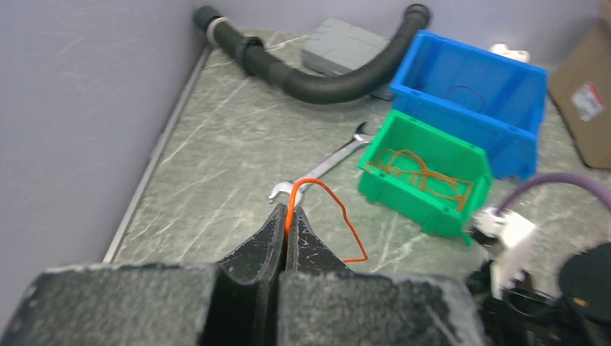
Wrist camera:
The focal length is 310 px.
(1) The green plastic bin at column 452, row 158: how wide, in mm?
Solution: Around 181 millimetres across.
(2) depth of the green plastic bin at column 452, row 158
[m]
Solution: It's about 0.460 metres away.
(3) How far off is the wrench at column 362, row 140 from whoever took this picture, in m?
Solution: That's 0.521 metres.
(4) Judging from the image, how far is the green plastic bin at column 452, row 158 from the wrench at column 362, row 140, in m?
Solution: About 0.142 metres apart.
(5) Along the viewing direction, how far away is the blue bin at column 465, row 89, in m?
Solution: I'd estimate 0.545 metres.
